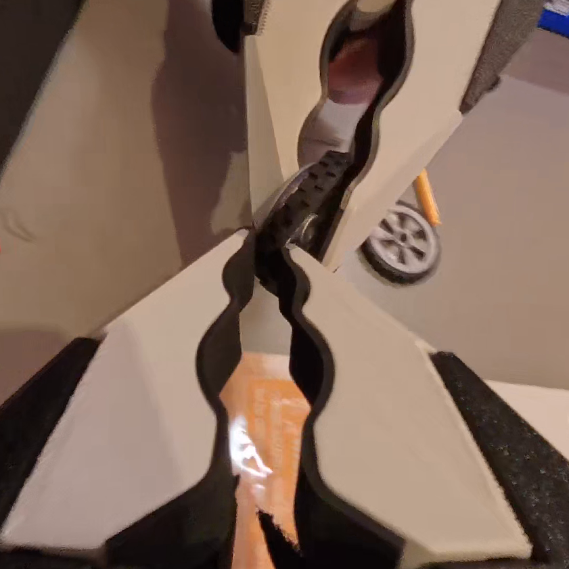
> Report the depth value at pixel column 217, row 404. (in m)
0.082 m.
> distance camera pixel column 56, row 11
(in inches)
9.9 in.
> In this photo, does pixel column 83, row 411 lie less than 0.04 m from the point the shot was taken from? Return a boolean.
False
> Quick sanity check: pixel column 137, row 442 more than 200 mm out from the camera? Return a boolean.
False
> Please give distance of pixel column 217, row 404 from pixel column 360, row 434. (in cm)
2.2 cm.
